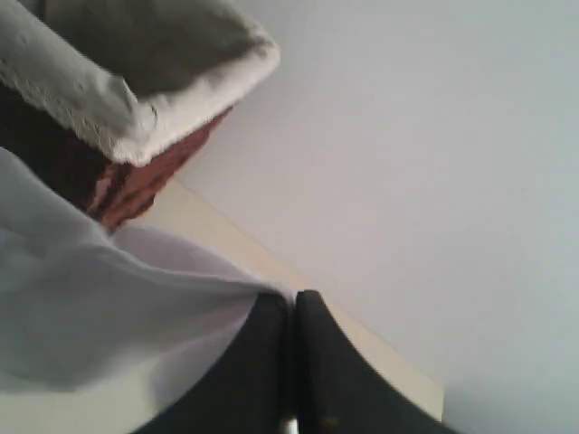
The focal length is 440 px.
sensor-to-point (283, 135) distance:
24.9 inches.
pixel of the pale wall:
(407, 136)
distance camera to point (374, 155):
23.5 inches.
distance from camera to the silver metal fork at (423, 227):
Can't see any silver metal fork.
